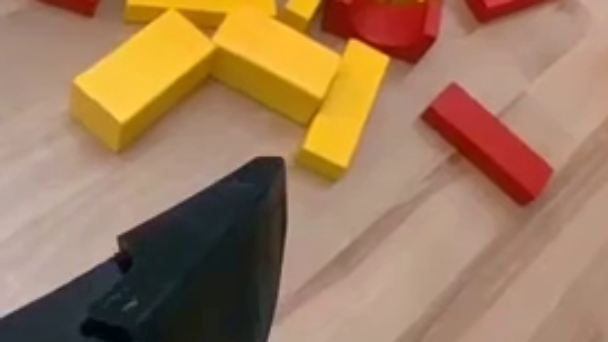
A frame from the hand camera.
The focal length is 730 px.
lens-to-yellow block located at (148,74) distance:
32 cm
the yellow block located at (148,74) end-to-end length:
7 cm
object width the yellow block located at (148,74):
3 cm
